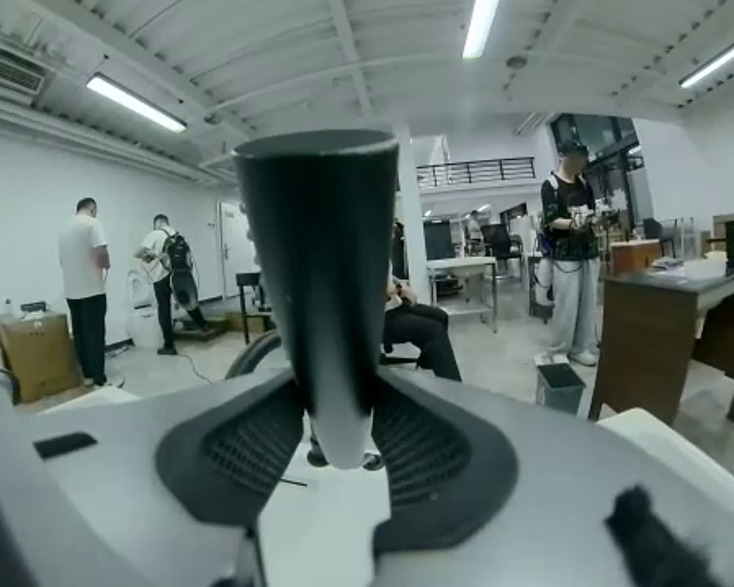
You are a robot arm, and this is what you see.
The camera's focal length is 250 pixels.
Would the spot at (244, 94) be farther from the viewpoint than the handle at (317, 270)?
Yep
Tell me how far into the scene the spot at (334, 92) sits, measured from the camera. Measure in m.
Its depth is about 2.324 meters.
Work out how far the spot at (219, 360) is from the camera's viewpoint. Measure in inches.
Maybe 93.9 inches.
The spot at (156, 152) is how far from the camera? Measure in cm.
Its depth is about 263.3 centimeters.
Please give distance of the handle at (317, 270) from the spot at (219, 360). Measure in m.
Best guess: 2.893 meters.
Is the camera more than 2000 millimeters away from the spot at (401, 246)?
Yep
